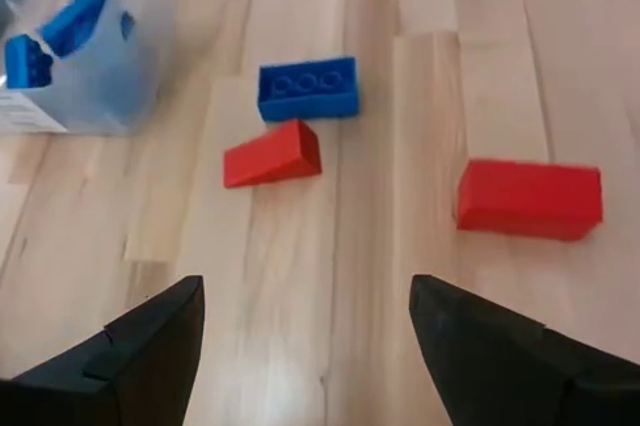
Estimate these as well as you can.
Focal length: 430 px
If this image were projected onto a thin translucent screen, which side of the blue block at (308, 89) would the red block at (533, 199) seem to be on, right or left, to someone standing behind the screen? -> Left
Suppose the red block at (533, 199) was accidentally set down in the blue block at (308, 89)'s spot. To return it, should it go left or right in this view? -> Right
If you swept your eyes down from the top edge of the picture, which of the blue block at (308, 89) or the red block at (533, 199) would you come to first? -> The blue block
